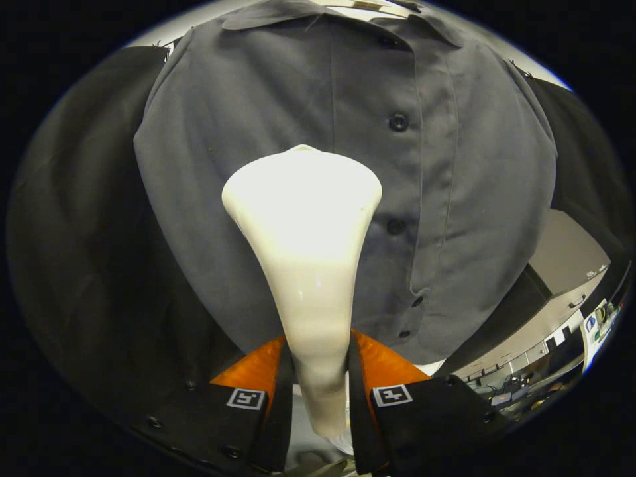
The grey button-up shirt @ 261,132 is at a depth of thirteen centimetres.
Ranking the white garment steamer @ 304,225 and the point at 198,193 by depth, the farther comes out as the point at 198,193.
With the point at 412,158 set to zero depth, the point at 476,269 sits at seven centimetres.
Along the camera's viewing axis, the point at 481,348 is twenty-nine centimetres out.
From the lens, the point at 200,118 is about thirteen centimetres away.
